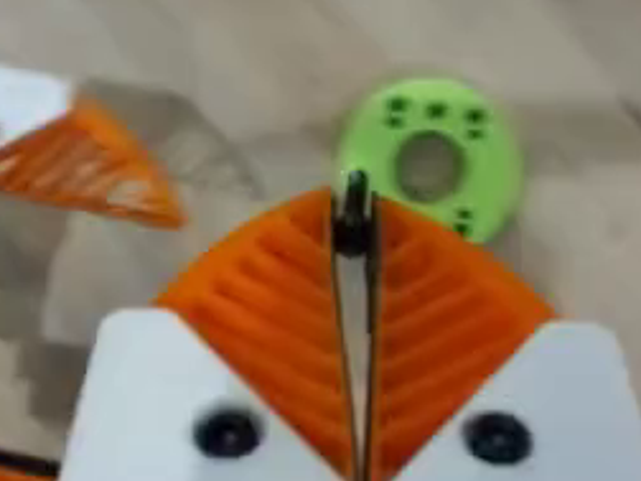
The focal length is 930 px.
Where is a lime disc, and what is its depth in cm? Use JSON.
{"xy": [426, 159], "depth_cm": 47.4}
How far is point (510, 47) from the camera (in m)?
0.47
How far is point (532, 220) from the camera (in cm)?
47.8
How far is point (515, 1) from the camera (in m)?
0.47
